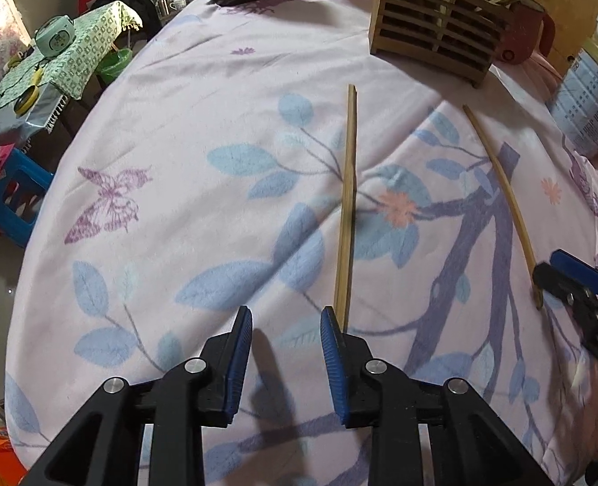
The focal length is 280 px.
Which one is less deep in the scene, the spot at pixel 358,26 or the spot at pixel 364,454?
The spot at pixel 364,454
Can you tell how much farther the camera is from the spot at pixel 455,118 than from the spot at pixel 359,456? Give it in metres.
0.10 meters
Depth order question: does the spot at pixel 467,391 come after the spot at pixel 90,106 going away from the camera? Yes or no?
No
